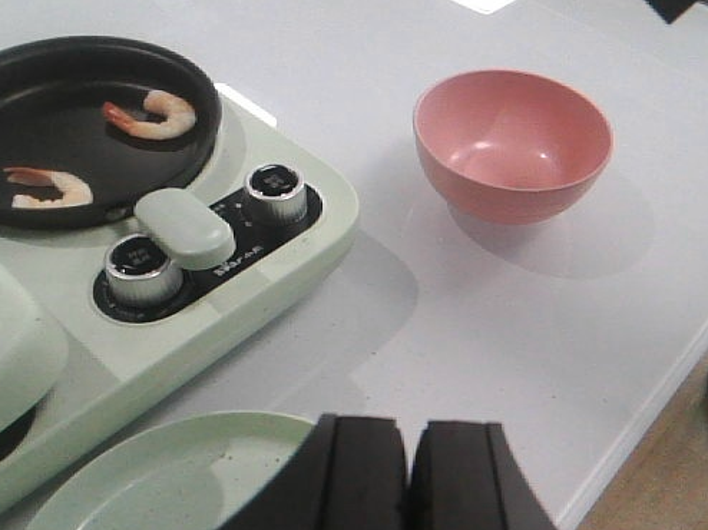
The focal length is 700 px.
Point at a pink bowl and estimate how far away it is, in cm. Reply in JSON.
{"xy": [513, 143], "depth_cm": 52.1}
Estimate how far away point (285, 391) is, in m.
0.393
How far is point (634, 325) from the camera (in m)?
0.445
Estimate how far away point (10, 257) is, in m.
0.363
